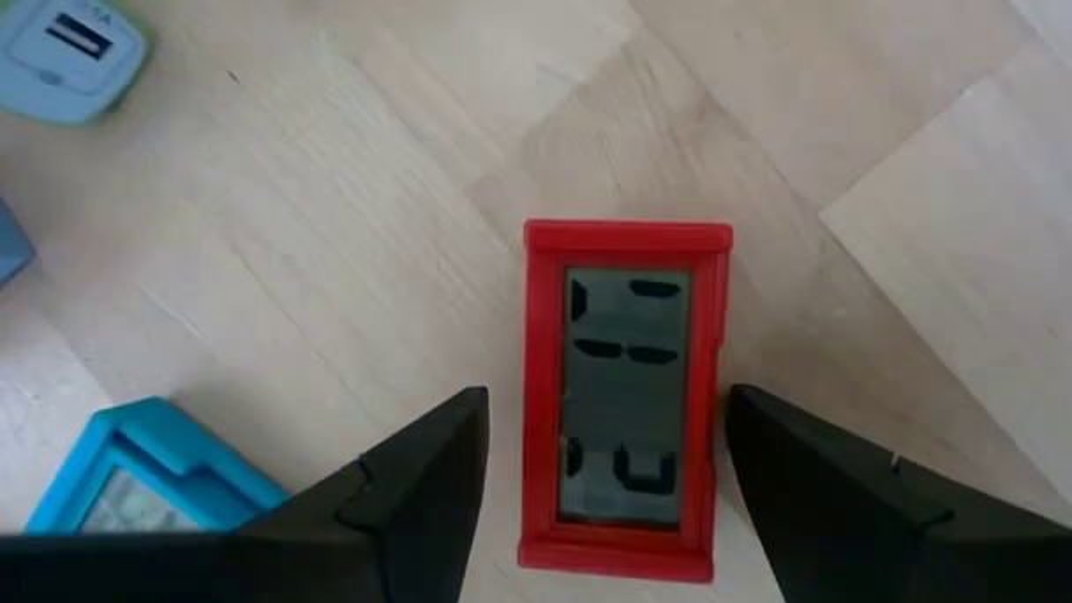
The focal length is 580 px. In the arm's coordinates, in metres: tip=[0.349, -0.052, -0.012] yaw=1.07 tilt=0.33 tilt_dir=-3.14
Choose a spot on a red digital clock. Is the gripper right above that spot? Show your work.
Red digital clock: pixel (628, 279)
Going straight down, the gripper lands at: (617, 410)
Offset right in the picture ~ 0.003 m
Offset up in the picture ~ 0.026 m
Picture right, in the arm's axes = (cos(yaw), sin(yaw)) = (cos(1.07), sin(1.07)) = (0.480, 0.877)
Picture up, in the arm's axes = (-sin(yaw), cos(yaw)) = (-0.877, 0.480)
Move = offset right * picture right + offset up * picture up = 0.003 * (0.480, 0.877) + 0.026 * (-0.877, 0.480) = (-0.021, 0.015) m
Target = tip + move = (0.349, -0.052) + (-0.021, 0.015) = (0.328, -0.037) m
Length of the move = sqrt((-0.021)**2 + 0.015**2) = 0.026 m
Lined up (within 0.02 m)? 0.026 >= 0.02, so no
